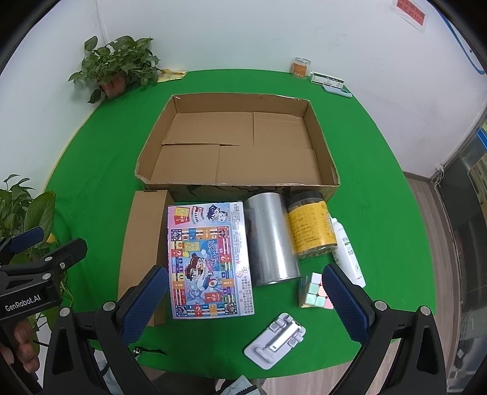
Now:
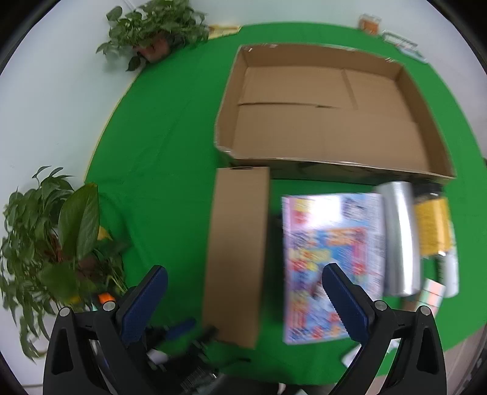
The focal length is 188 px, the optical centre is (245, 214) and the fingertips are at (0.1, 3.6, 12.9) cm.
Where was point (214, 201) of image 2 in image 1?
[130, 215]
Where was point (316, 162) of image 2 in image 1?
[199, 185]
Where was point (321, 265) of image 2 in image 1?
[192, 253]
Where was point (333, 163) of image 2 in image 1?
[213, 185]
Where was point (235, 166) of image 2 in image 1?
[146, 190]
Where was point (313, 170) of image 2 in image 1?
[200, 192]
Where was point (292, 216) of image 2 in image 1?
[173, 219]
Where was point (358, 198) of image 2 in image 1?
[223, 206]
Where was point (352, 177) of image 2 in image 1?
[233, 195]
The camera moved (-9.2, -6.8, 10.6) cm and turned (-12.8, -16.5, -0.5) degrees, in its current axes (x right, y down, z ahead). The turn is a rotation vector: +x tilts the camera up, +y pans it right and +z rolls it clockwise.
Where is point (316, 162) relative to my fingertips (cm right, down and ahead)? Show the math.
Same point in image 1: (199, 185)
Lens distortion: too large to triangulate
Depth by eye: about 26.0 cm
Right of the camera: about 10.6 cm
Down from the camera: about -7.9 cm
Offset = (right, down, depth) - fingertips = (10.6, -7.9, 26.0) - (0.1, 3.6, 12.9) = (10.5, -11.5, 13.1) cm
Between the fingers? no
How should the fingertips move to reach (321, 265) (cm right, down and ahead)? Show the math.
Same point in image 1: (192, 253)
Lens distortion: too large to triangulate
Depth by eye: about 21.3 cm
Right of the camera: about 9.4 cm
Down from the camera: about 6.3 cm
Offset = (right, down, depth) - fingertips = (9.4, 6.3, 21.3) - (0.1, 3.6, 12.9) = (9.3, 2.7, 8.4) cm
Between the fingers? no
